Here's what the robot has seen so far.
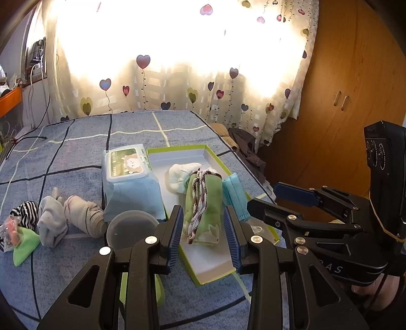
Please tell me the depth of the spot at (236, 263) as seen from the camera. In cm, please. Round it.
7 cm or so.
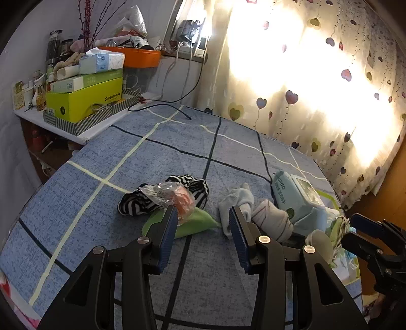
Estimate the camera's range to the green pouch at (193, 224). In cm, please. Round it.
I'd estimate 20 cm.
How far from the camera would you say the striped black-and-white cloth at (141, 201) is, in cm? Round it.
Roughly 19 cm.
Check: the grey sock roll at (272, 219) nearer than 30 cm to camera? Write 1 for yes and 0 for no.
1
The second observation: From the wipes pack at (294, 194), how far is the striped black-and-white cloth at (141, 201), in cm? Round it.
The distance is about 27 cm.
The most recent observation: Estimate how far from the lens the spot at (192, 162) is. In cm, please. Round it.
Approximately 33 cm.
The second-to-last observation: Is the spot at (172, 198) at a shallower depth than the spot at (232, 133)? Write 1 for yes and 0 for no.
1
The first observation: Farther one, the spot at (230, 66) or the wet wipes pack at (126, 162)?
The spot at (230, 66) is the farther one.
